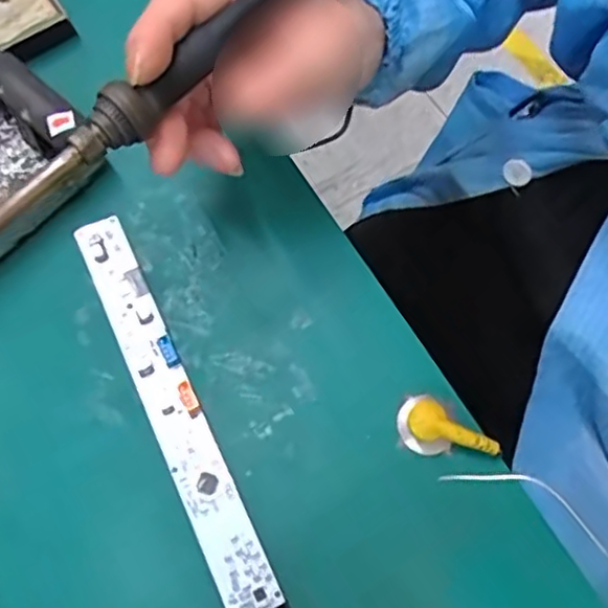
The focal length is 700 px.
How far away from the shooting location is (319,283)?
330 millimetres

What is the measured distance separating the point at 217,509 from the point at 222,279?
0.104 metres

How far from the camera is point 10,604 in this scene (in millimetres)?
279

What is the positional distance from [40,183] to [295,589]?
184 mm

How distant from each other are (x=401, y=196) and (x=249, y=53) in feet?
1.074

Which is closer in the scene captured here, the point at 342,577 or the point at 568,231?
the point at 342,577

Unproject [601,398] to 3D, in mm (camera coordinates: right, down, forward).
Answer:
(187, 59, 451)

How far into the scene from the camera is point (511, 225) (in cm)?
48.9

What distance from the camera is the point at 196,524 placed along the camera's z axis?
0.287 meters

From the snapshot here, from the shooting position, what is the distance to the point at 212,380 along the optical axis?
0.318 metres

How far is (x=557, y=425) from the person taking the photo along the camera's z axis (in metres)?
0.461

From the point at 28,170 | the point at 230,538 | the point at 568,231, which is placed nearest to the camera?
the point at 230,538

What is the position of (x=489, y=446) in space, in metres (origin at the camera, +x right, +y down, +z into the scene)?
(0.077, 0.059, 0.298)

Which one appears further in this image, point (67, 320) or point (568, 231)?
point (568, 231)

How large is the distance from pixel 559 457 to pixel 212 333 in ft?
0.857

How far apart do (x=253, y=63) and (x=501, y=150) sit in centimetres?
29.7

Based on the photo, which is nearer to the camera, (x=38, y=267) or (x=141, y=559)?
(x=141, y=559)

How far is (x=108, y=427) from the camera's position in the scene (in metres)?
0.310

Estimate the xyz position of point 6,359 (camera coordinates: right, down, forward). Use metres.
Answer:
(-0.136, 0.025, 0.322)

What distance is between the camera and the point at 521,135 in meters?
0.509

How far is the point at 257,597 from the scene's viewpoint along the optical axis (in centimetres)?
27.8

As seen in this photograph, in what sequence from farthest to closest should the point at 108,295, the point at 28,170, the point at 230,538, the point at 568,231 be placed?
1. the point at 568,231
2. the point at 28,170
3. the point at 108,295
4. the point at 230,538

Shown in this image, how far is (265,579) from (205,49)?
0.670 feet
